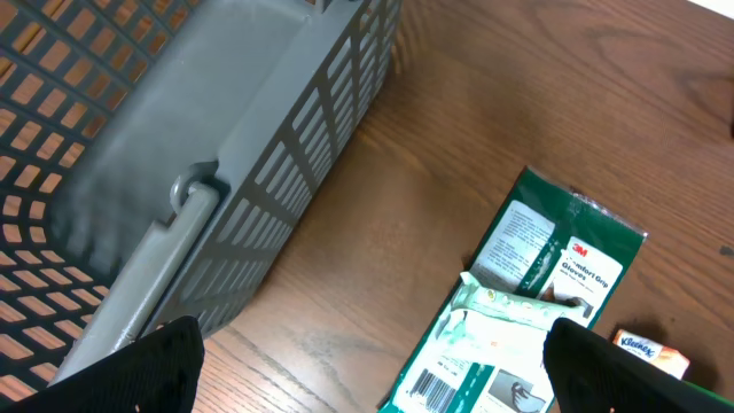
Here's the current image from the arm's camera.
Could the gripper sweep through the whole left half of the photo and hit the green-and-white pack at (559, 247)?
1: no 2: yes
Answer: 1
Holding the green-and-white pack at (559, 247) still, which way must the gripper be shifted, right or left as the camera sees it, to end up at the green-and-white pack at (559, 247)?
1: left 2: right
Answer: 2
